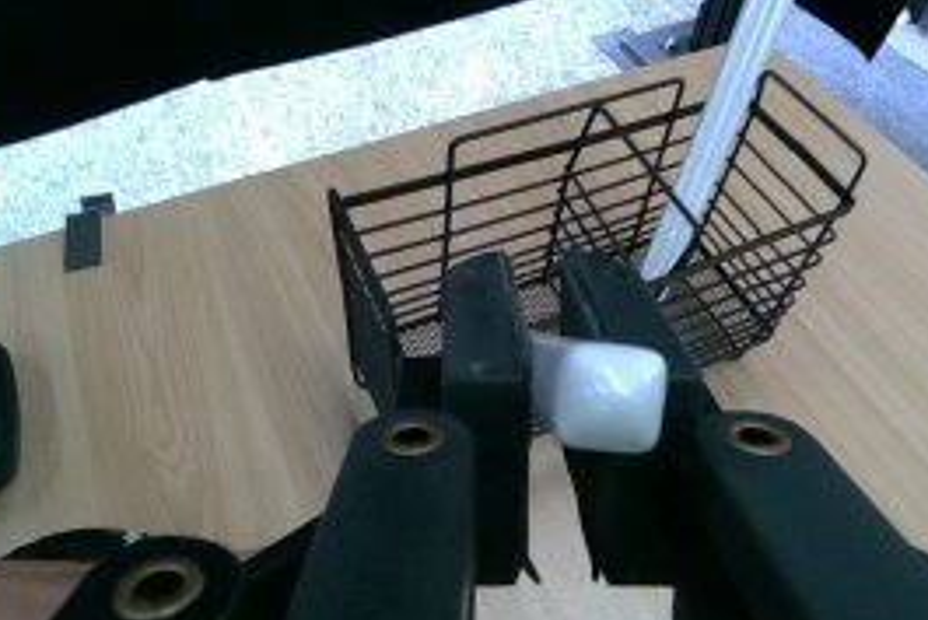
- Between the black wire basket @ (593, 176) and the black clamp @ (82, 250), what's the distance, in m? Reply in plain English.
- Measured in 3D, the distance from the black wire basket @ (593, 176) to the black clamp @ (82, 250) is 0.317 metres.
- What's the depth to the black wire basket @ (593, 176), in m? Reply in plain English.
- From the viewpoint of this photo, the black wire basket @ (593, 176) is 0.496 metres away.
